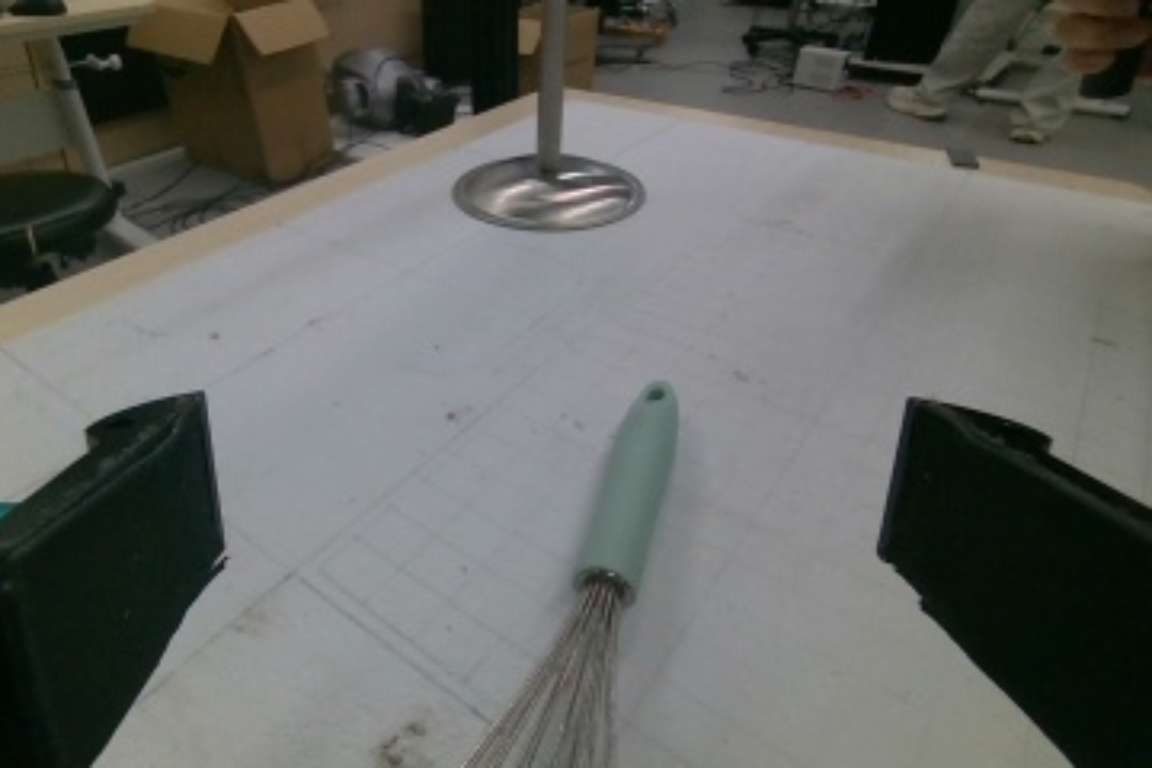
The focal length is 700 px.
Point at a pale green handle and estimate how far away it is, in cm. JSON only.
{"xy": [638, 472], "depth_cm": 26.9}
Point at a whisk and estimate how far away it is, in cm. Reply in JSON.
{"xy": [552, 728], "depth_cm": 21.2}
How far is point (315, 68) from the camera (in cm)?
219.9
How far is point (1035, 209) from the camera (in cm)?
51.0
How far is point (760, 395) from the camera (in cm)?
33.9
